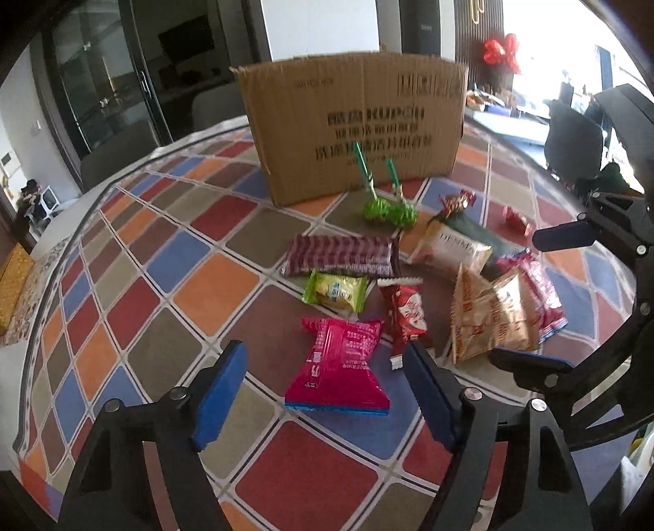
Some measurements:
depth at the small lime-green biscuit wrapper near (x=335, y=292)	0.174 meters
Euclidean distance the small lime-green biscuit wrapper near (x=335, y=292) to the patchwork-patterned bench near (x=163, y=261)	0.197 meters
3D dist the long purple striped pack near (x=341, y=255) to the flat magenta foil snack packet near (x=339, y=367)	0.101 meters
